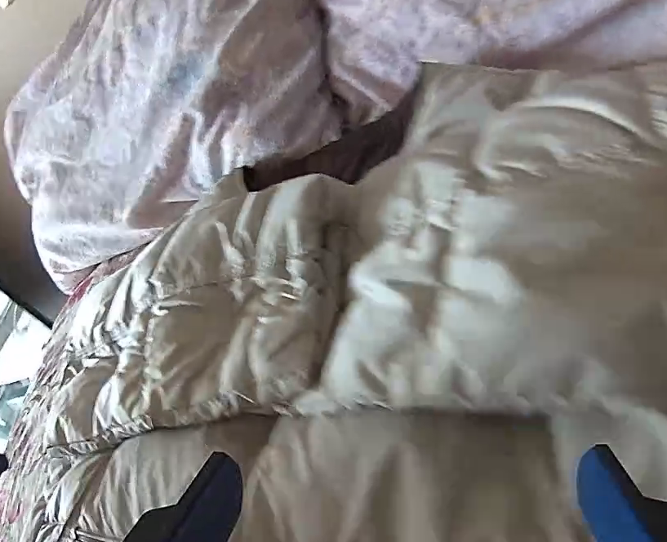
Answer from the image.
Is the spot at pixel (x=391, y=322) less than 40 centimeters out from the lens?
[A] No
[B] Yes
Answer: [B] Yes
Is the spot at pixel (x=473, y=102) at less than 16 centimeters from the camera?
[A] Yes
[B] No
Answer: [B] No
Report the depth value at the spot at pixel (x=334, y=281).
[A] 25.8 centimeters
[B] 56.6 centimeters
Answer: [A] 25.8 centimeters
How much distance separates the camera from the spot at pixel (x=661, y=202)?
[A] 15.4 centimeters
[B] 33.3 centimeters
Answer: [A] 15.4 centimeters
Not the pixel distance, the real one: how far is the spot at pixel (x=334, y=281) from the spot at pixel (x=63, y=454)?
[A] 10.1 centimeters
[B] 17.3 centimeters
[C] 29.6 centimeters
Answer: [C] 29.6 centimeters
